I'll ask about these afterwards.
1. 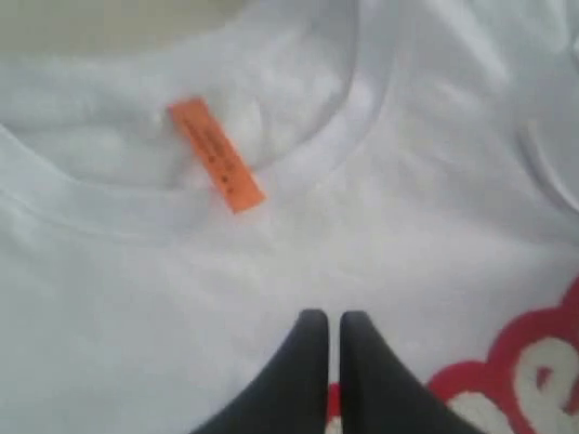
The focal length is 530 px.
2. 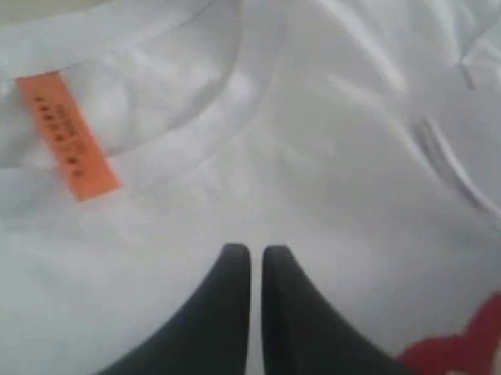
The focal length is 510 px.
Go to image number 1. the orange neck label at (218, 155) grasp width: 0.014 m.
